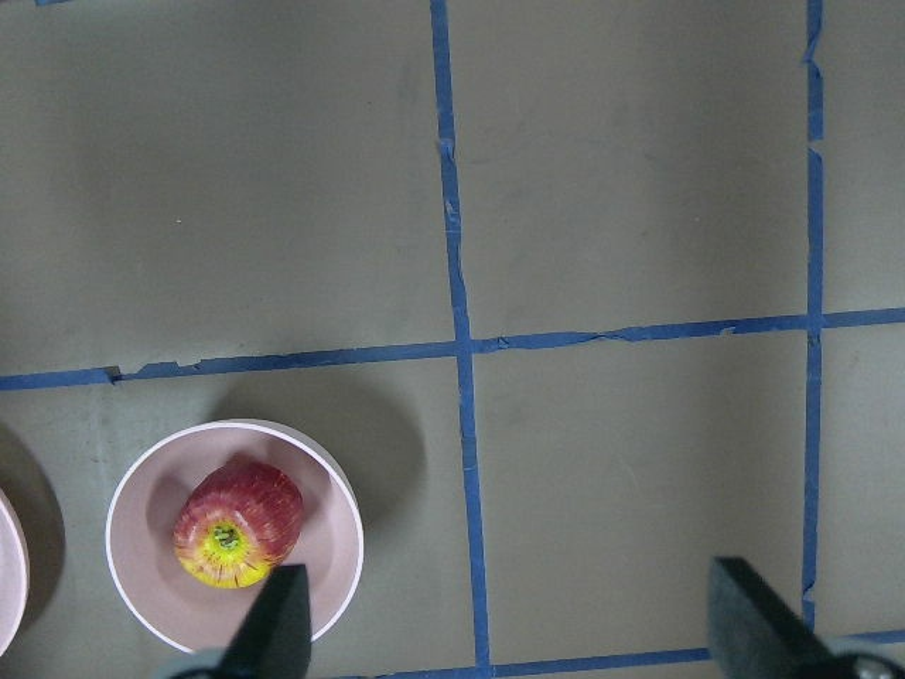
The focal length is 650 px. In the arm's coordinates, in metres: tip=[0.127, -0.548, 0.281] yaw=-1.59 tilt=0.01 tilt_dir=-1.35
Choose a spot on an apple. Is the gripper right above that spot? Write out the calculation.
Apple: at (236, 529)
Where the gripper would land: (469, 388)
Error right in the picture ≈ -0.138 m
Error up in the picture ≈ -0.069 m
Picture right, in the arm's axes = (cos(yaw), sin(yaw)) = (cos(-1.59), sin(-1.59)) = (-0.019, -1.000)
Picture up, in the arm's axes = (-sin(yaw), cos(yaw)) = (1.000, -0.019)
Move = error right × picture right + error up × picture up = -0.138 × (-0.019, -1.000) + (-0.069) × (1.000, -0.019) = (-0.066, 0.139) m
Target = tip + move = (0.127, -0.548) + (-0.066, 0.139) = (0.061, -0.409) m
Distance to move = √((-0.066)² + 0.139²) = 0.154 m
Lined up (within 0.02 m)? 0.154 ≥ 0.02, so no
